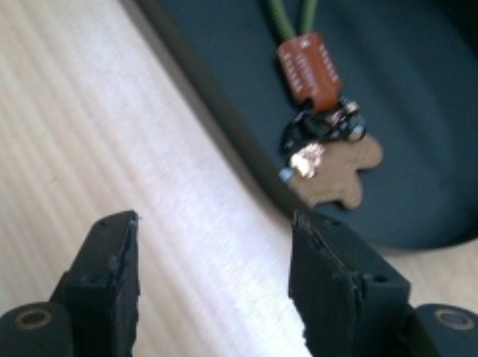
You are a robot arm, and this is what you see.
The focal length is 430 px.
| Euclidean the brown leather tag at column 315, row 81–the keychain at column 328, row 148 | 3.5 cm |
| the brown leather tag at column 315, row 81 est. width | 2.5 cm |
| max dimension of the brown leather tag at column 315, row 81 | 4.0 cm |
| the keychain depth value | 22.0 cm |
